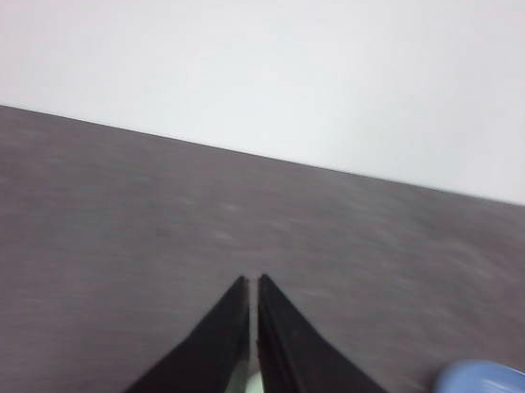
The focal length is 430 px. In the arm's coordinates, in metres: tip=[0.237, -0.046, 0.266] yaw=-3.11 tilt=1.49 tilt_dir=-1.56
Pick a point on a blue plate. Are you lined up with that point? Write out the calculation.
Blue plate: pixel (472, 384)
Spot straight below the gripper: below the image
Gap right in the image ≈ 0.294 m
Gap up in the image ≈ 0.217 m
Image right, in the arm's axes = (cos(yaw), sin(yaw)) = (cos(-3.11), sin(-3.11)) = (-1.000, -0.032)
Image up, in the arm's axes = (-sin(yaw), cos(yaw)) = (0.032, -1.000)
Move = gap right × image right + gap up × image up = 0.294 × (-1.000, -0.032) + 0.217 × (0.032, -1.000) = (-0.287, -0.226) m
Goal = tip + move = (0.237, -0.046) + (-0.287, -0.226) = (-0.050, -0.272) m
Distance to move = √((-0.287)² + (-0.226)²) = 0.365 m
Lined up (within 0.02 m)? 0.365 ≥ 0.02, so no
